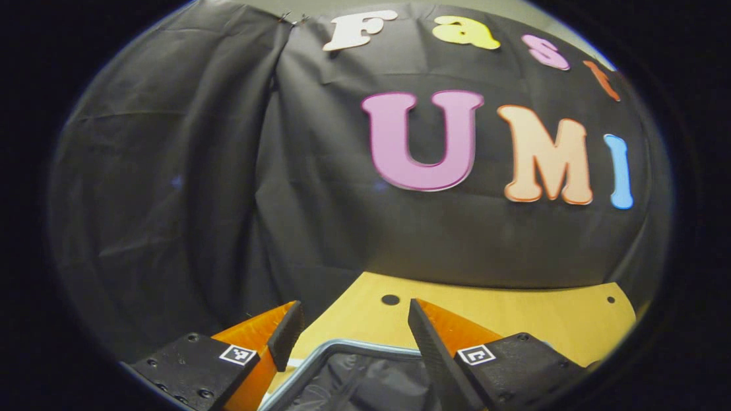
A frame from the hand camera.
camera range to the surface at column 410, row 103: 49.1 centimetres
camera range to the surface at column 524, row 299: 43.5 centimetres
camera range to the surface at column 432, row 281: 60.5 centimetres
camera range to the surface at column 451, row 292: 53.6 centimetres
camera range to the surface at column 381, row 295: 54.2 centimetres
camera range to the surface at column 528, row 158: 41.8 centimetres
